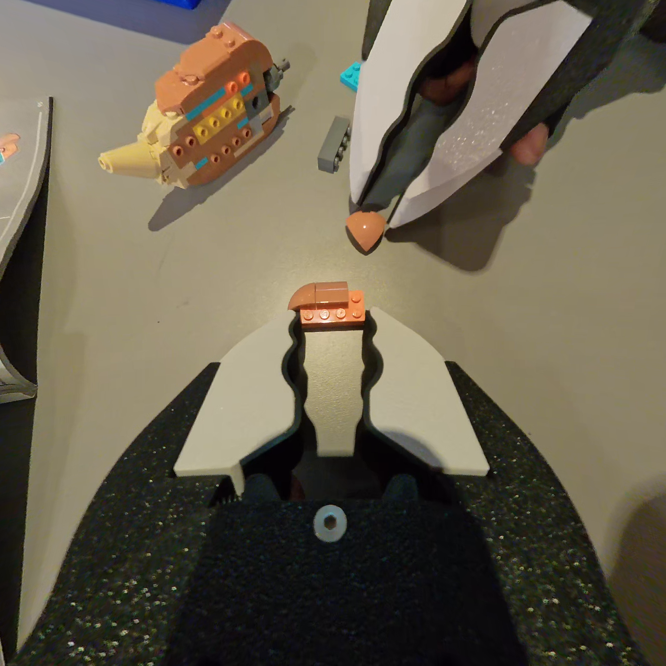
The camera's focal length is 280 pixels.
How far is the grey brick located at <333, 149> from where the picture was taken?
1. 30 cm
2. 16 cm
2
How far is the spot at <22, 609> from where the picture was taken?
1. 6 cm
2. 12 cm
2
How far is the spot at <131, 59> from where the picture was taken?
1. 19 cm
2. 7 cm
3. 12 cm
1
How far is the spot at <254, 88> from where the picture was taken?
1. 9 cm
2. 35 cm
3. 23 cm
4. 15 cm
4
